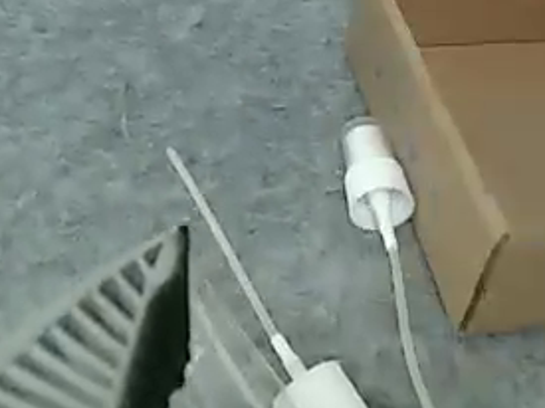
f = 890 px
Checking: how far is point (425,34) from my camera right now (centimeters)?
39.7 centimeters.
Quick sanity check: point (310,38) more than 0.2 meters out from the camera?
Yes.
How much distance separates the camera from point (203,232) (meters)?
0.325 meters.
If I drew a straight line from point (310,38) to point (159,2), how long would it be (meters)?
0.074 meters.
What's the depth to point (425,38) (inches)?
15.7 inches.
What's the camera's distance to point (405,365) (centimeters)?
29.5 centimeters.
